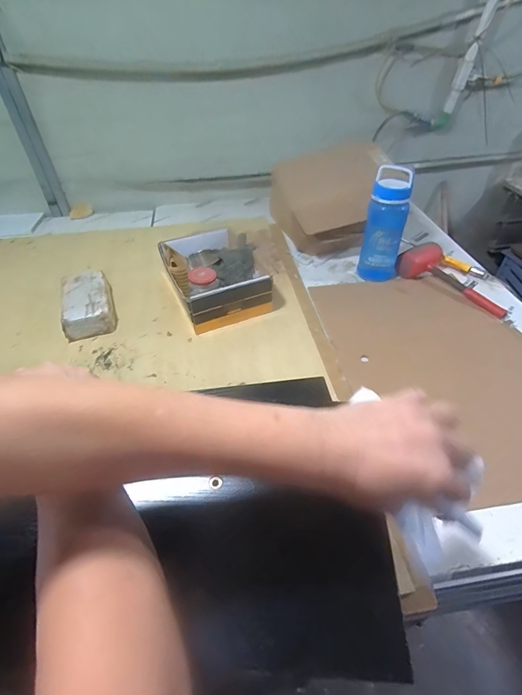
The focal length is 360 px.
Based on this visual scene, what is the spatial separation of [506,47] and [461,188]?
49.5 centimetres

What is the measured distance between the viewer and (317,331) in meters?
0.882

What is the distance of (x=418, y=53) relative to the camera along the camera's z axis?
1226mm

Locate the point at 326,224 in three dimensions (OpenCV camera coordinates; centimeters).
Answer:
(18.8, -35.2, 102.2)

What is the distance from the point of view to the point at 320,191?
1.005m

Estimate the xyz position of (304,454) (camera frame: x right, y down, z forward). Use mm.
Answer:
(28, 69, 230)

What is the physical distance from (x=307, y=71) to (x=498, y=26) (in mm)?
656

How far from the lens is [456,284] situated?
40.98 inches

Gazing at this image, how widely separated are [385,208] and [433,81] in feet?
2.624

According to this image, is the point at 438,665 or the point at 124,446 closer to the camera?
the point at 124,446

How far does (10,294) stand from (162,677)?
1411 millimetres

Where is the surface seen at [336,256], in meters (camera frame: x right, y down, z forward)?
(0.245, -0.296, 1.160)

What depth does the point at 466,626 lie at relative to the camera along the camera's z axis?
3.669 feet

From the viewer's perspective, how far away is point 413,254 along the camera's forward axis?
1010 mm

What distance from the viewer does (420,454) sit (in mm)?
233

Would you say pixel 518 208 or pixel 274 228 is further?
pixel 518 208

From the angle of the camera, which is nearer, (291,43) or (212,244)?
(212,244)

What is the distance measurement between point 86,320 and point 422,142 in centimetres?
143.5

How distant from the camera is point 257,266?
3.113ft

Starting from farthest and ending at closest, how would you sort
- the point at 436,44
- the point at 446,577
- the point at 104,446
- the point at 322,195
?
the point at 436,44 → the point at 322,195 → the point at 446,577 → the point at 104,446

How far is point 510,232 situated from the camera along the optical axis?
173.5cm

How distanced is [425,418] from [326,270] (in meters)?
0.897

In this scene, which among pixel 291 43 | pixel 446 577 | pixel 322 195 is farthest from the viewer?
pixel 291 43
